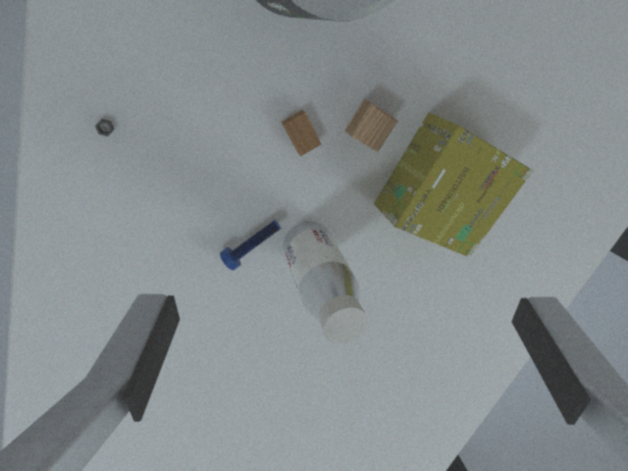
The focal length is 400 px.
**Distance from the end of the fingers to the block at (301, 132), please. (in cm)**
19.3

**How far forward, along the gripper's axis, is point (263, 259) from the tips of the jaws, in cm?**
18.4

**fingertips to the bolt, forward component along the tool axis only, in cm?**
17.0

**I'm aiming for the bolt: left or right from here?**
left

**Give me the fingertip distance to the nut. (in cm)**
22.4

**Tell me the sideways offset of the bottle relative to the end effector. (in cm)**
left by 0.3

